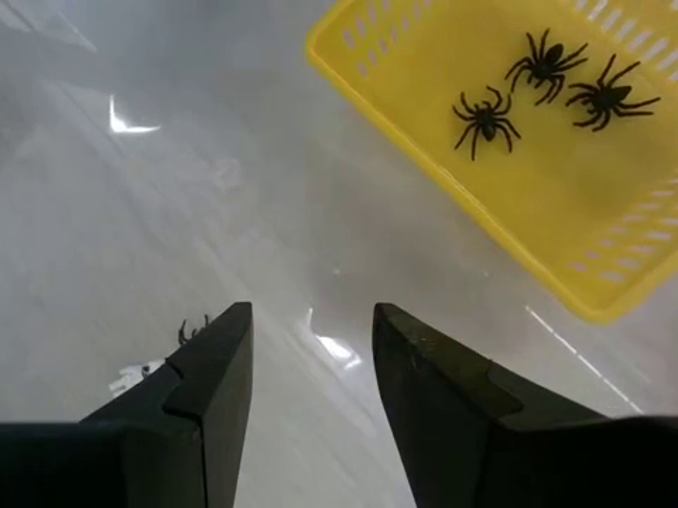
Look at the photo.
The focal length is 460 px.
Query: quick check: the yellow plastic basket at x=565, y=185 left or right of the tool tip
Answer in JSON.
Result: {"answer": "right"}
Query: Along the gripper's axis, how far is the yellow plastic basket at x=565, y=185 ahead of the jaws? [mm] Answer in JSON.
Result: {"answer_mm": 105}
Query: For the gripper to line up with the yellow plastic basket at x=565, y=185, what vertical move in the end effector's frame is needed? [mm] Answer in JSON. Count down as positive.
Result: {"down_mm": -13}
